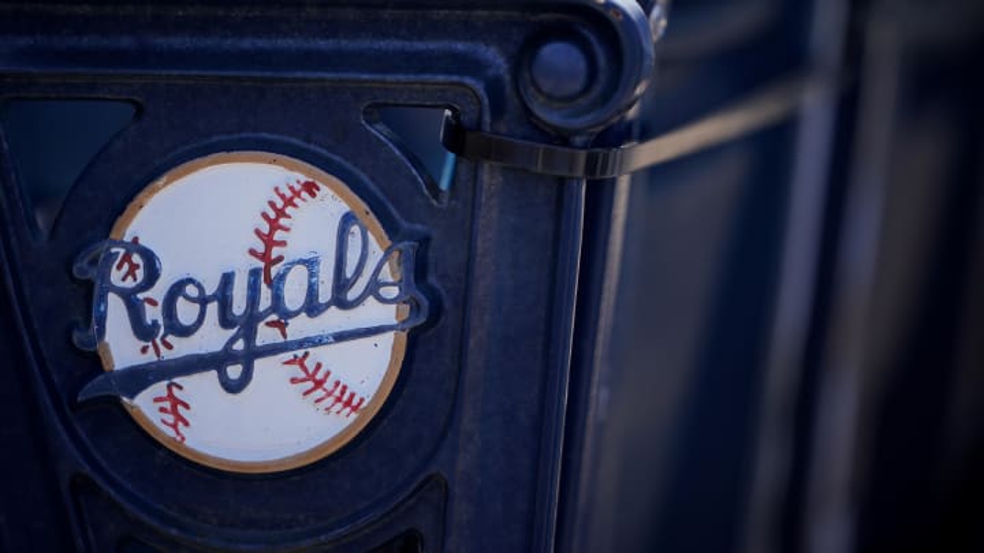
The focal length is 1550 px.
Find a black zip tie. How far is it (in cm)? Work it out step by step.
Location: (633, 153)
Endpoints: (450, 150), (830, 88)
Size in the image = sqrt((830 - 450)^2 + (150 - 88)^2) = 385 px
Real size: about 16.5 cm
Depth = focal length * real size / size in the image = 1550 * 16.5 / 385 = 66.4 cm
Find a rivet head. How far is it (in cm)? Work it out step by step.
Location: (561, 71)
Endpoints: (536, 52), (584, 90)
Size in the image = sqrt((584 - 536)^2 + (90 - 52)^2) = 61 px
Real size: about 2.5 cm
Depth = focal length * real size / size in the image = 1550 * 2.5 / 61 = 63.5 cm
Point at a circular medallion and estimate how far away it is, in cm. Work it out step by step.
Location: (250, 310)
Endpoints: (75, 272), (403, 337)
Size in the image = sqrt((403 - 75)^2 + (337 - 272)^2) = 334 px
Real size: about 13.8 cm
Depth = focal length * real size / size in the image = 1550 * 13.8 / 334 = 64.0 cm
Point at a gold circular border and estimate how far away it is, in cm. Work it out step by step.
Location: (397, 337)
Endpoints: (243, 152), (290, 469)
Size in the image = sqrt((290 - 243)^2 + (469 - 152)^2) = 320 px
Real size: about 13.3 cm
Depth = focal length * real size / size in the image = 1550 * 13.3 / 320 = 64.4 cm
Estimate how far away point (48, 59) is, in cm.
63.6
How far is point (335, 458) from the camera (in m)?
0.66
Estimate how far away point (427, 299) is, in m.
0.64
